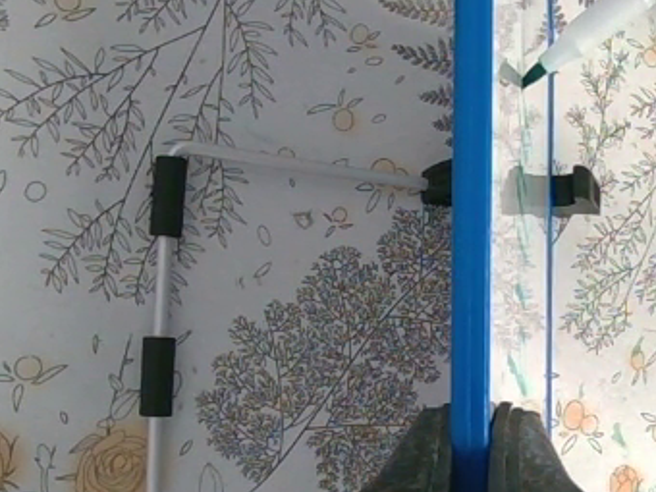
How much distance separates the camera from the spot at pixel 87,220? The spot at pixel 87,220 sits 0.289 meters from the camera.
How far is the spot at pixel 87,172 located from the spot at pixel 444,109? Taking depth into account, the spot at pixel 87,172 and the spot at pixel 444,109 are 0.134 meters apart.
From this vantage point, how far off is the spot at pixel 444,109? The estimated depth of the spot at pixel 444,109 from the camera is 0.335 meters.
